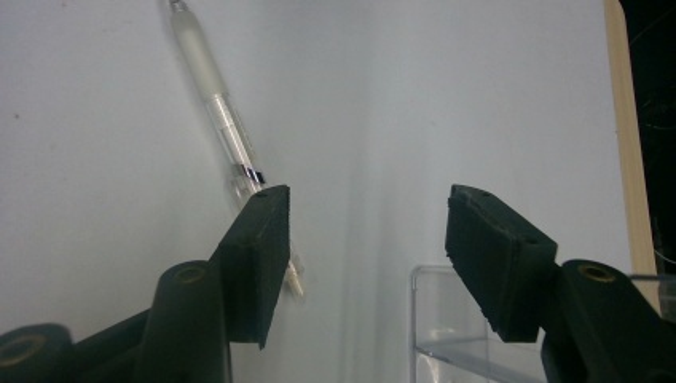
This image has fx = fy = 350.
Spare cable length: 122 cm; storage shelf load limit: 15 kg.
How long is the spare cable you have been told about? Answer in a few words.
122 cm

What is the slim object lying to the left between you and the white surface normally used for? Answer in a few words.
Writing or drawing

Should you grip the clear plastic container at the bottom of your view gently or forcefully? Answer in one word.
Gently

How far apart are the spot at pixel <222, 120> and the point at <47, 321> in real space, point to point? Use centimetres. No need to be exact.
10

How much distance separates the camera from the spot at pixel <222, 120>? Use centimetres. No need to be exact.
16

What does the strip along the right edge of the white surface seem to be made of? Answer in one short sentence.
It seems to be made of light-coloured wood.

